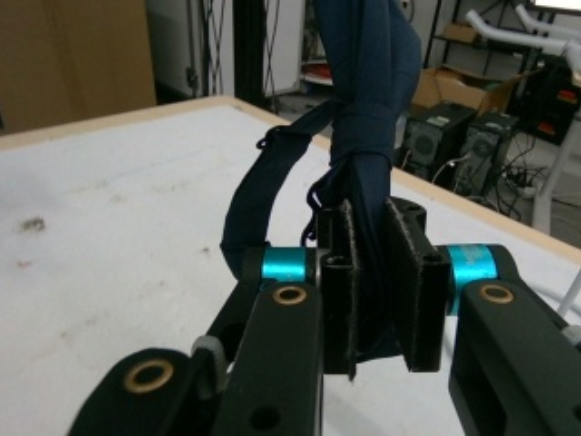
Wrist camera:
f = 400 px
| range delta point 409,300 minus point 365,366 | -177 millimeters |
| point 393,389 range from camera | 245 millimeters |
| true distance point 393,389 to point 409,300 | 191 millimeters |
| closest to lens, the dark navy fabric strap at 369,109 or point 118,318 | the dark navy fabric strap at 369,109 |
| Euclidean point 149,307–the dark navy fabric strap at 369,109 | 239 millimeters |
